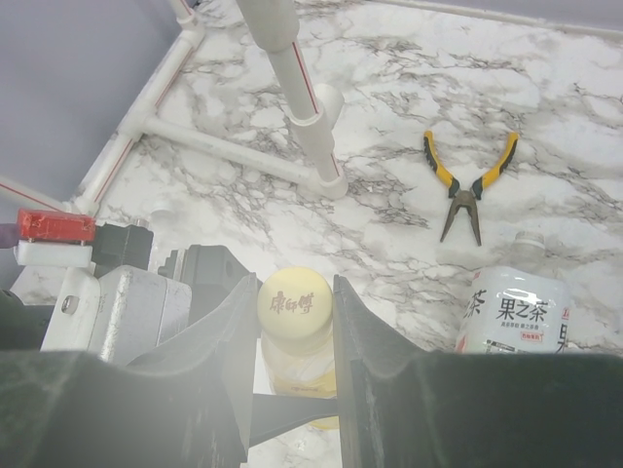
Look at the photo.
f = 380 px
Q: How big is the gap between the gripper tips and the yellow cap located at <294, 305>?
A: ~1.5 cm
